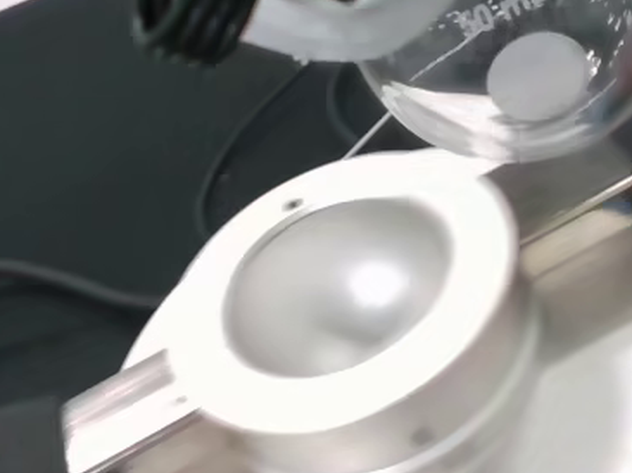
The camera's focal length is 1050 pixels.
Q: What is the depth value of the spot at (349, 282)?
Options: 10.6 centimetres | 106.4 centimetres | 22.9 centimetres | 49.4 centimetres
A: 22.9 centimetres
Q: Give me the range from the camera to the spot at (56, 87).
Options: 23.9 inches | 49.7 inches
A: 23.9 inches
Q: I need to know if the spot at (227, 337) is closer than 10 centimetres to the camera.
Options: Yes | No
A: No
